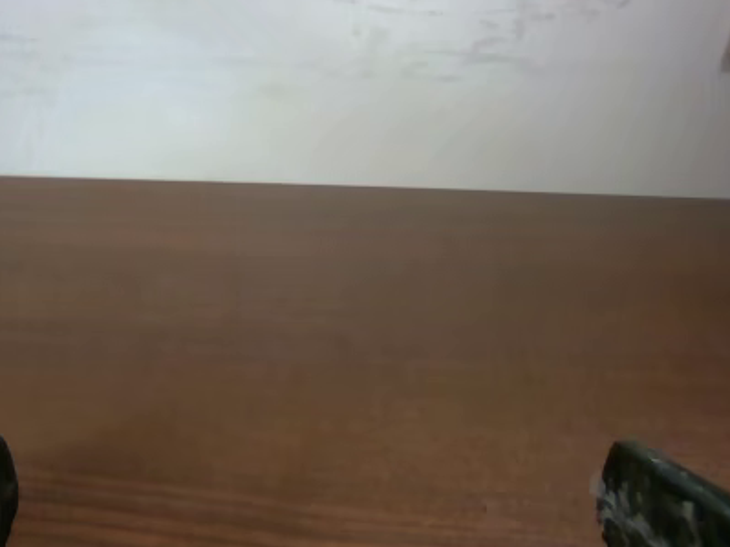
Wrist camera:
Given the spot at pixel [361, 77] and the spot at pixel [599, 445], the farther one from the lens is the spot at pixel [361, 77].
Given the spot at pixel [677, 533] and the spot at pixel [569, 491], the farther one from the lens is the spot at pixel [569, 491].
Given the spot at pixel [271, 220] and the spot at pixel [687, 372], the farther one from the lens is the spot at pixel [271, 220].
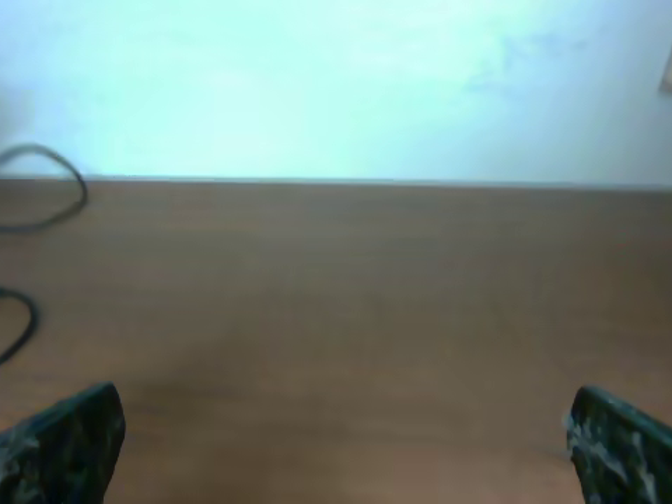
Given the spot at pixel [38, 396] and the spot at pixel [108, 115], the farther one from the lens is the spot at pixel [108, 115].
Given the spot at pixel [468, 391] and the spot at pixel [280, 164], the farther one from the lens is the spot at pixel [280, 164].
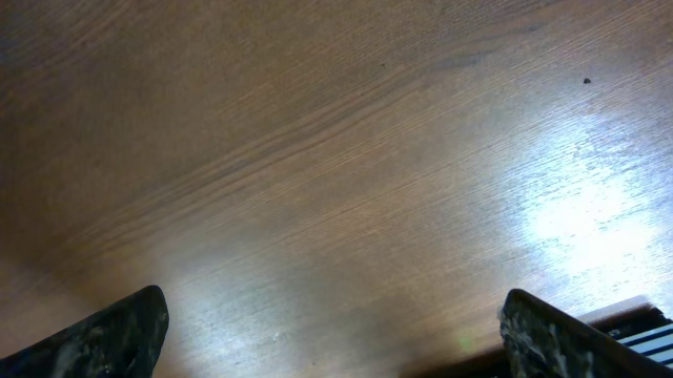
Given the spot at pixel [498, 19] and the spot at pixel [467, 169], the farther one from the lens is the spot at pixel [467, 169].
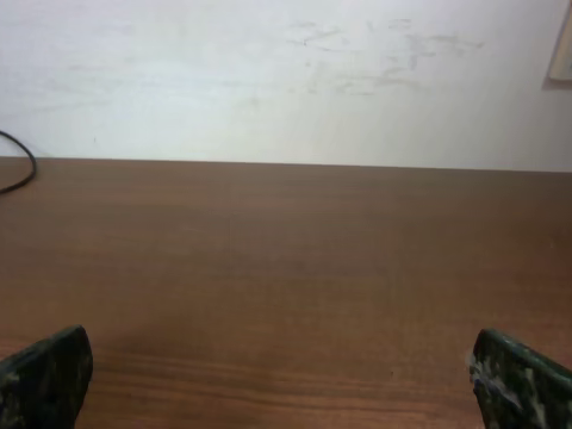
Given the spot at pixel [540, 342] and the spot at pixel [167, 203], the farther one from the lens is the spot at pixel [167, 203].
